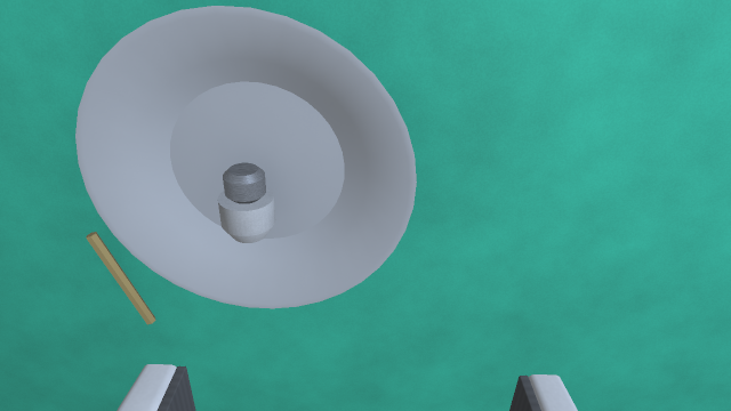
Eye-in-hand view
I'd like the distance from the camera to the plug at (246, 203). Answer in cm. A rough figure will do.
20 centimetres.
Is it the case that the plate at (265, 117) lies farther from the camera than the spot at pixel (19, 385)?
No.
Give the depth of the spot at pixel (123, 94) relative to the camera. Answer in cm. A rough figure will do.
18 centimetres.
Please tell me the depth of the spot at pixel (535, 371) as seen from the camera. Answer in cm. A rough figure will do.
29 centimetres.
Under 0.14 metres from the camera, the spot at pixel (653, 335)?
No.
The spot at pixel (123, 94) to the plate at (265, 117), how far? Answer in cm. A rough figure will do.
6 centimetres.
